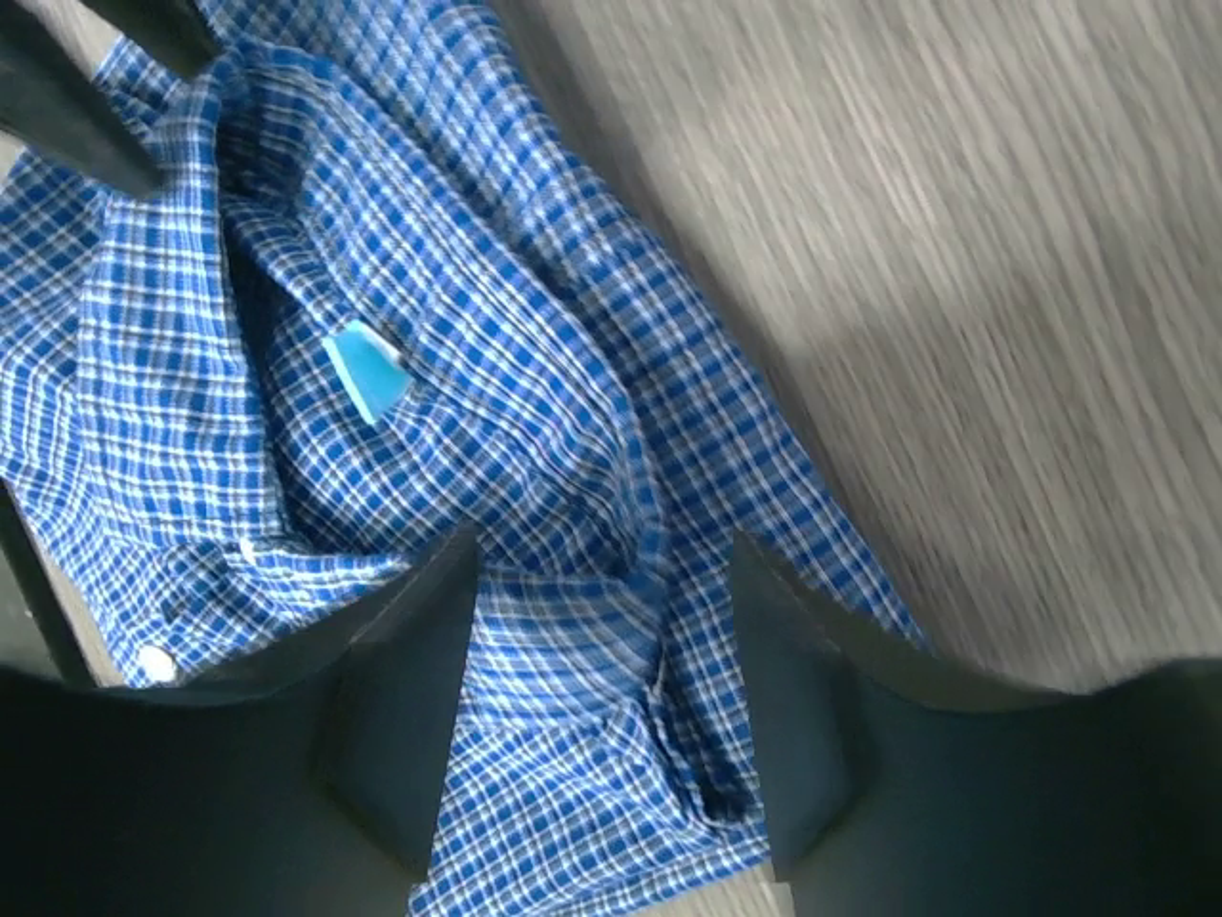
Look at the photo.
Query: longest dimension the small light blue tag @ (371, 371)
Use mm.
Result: 20 millimeters.
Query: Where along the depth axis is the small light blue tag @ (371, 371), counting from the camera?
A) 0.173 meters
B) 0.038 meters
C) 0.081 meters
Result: A) 0.173 meters
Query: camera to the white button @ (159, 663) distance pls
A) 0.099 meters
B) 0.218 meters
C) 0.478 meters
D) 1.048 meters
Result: B) 0.218 meters
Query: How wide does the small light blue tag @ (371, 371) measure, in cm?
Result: 1.4 centimeters.
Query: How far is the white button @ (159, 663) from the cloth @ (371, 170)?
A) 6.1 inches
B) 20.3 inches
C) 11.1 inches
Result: A) 6.1 inches
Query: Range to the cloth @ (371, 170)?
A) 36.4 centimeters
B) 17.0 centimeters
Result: B) 17.0 centimeters
